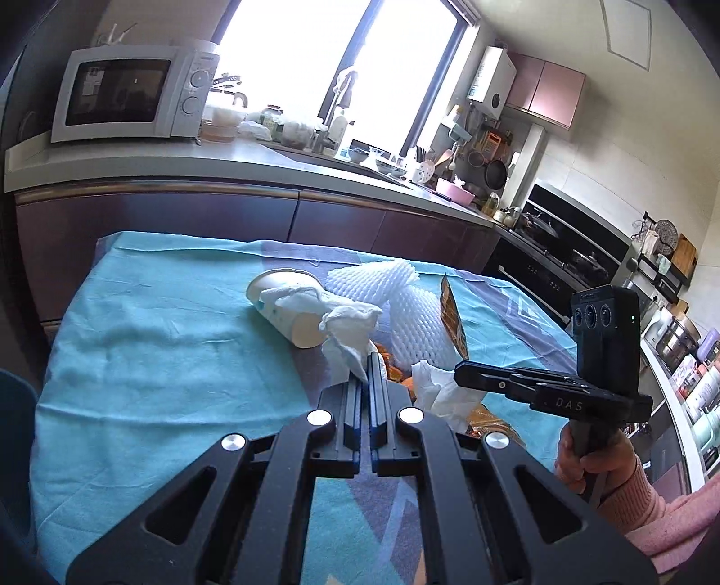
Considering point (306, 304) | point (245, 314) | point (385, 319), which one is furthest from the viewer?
point (385, 319)

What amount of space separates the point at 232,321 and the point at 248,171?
1.383 feet

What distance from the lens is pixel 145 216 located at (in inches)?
16.66

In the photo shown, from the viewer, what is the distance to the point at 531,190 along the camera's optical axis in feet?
5.783

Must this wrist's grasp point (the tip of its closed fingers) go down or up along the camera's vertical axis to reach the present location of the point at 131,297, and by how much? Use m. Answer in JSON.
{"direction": "up", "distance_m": 0.029}

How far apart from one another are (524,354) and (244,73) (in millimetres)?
1366

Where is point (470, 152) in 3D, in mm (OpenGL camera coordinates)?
(840, 1087, -1867)

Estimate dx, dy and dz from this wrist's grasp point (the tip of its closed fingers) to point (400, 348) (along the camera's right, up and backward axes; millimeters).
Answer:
(40, -25, -156)

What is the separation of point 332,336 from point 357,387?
24 millimetres

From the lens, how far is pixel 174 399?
6.27 inches

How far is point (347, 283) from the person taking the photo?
13.53 inches

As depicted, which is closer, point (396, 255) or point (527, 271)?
point (396, 255)

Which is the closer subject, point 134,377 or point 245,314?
point 134,377

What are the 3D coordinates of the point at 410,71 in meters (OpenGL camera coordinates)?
(0.302, 1.385, -1.325)

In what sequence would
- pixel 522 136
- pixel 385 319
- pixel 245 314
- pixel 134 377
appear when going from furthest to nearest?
1. pixel 522 136
2. pixel 385 319
3. pixel 245 314
4. pixel 134 377

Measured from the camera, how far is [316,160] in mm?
1067

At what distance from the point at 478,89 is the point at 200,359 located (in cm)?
214.7

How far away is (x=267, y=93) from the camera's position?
95.8 centimetres

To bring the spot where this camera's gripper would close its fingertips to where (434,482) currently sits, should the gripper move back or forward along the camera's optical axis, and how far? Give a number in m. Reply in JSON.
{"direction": "back", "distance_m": 0.077}

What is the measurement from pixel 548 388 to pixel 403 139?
1.887m

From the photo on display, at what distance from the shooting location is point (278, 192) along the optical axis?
0.614 m

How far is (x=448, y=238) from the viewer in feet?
4.274

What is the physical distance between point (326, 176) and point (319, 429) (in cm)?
69.8

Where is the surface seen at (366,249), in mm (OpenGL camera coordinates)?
(12, 143, -951)

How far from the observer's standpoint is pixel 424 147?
5.392ft

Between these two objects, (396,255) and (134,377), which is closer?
(134,377)

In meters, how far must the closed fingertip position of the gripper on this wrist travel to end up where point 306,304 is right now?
0.123
